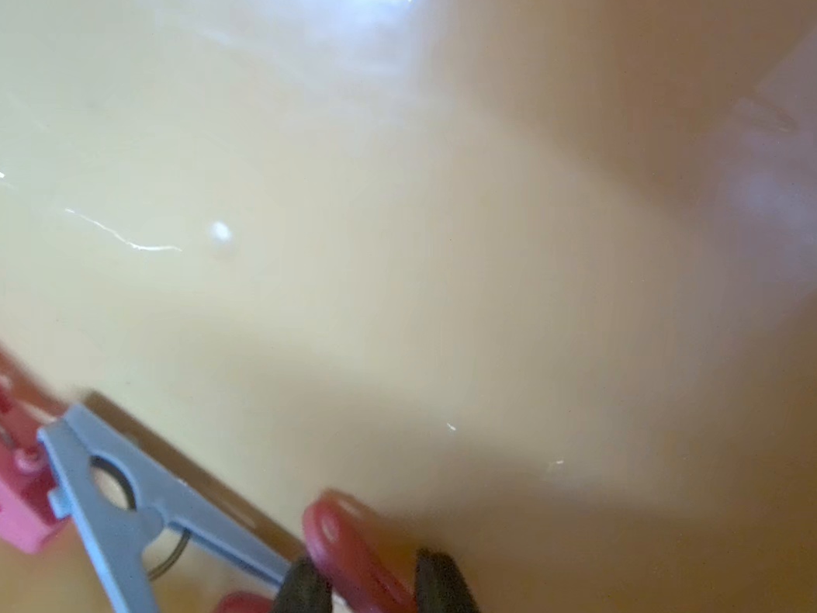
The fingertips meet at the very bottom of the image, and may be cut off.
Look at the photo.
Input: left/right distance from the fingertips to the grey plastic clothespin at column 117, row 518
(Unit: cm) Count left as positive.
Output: 4.8
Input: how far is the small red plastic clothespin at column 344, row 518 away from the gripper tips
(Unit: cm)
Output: 1.3
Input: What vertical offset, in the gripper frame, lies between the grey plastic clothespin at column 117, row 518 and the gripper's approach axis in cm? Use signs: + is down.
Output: -0.9
